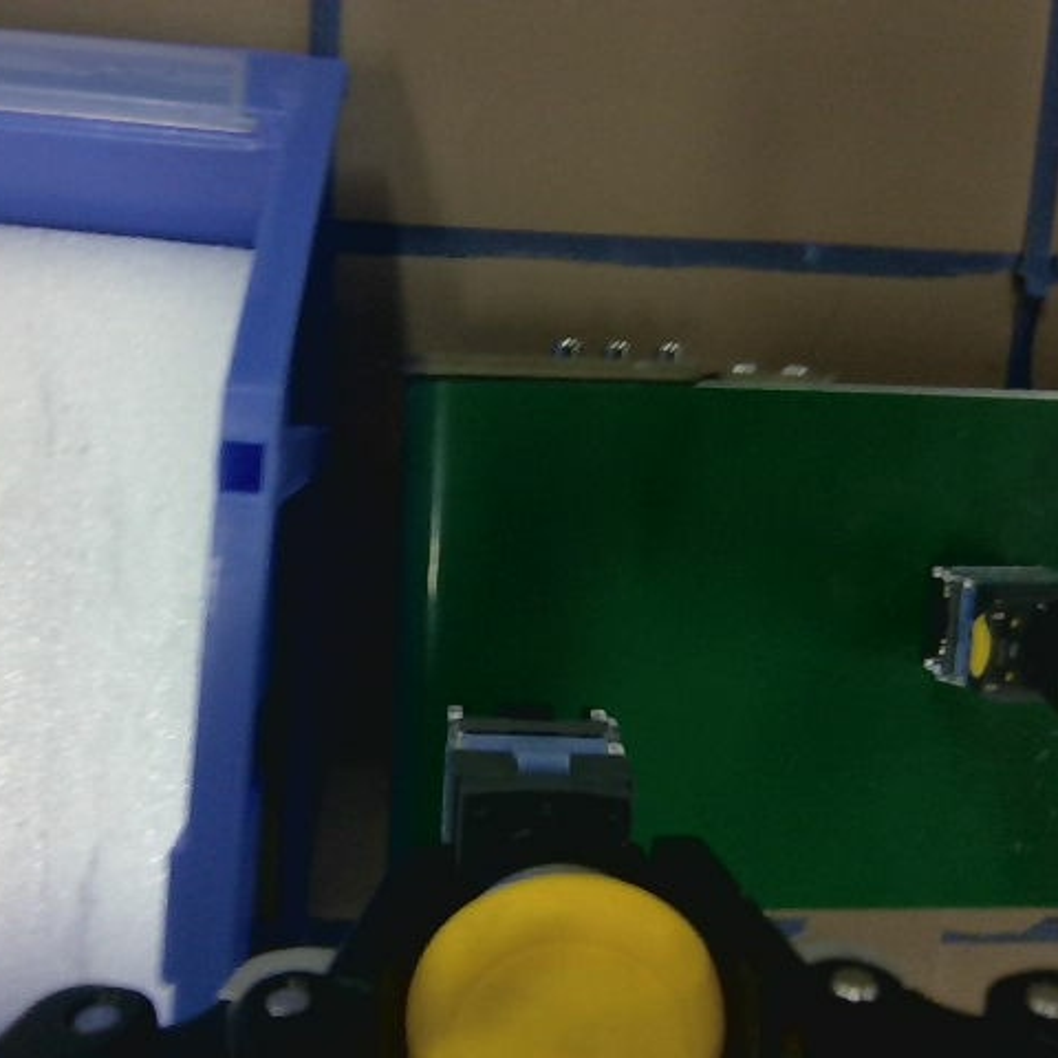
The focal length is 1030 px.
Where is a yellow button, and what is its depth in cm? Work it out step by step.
Position in the image: (558, 964)
Edge pixels: (417, 965), (713, 965)
Apparent size = 713 − 417 = 296 px
Actual size ≈ 3.5 cm
Distance = focal length × actual size / apparent size = 1030 × 3.5 / 296 = 12.2 cm
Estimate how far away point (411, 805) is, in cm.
29.5
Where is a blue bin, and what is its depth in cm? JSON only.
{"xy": [117, 137], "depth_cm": 26.7}
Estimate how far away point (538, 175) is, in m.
0.34
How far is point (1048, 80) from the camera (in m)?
0.34
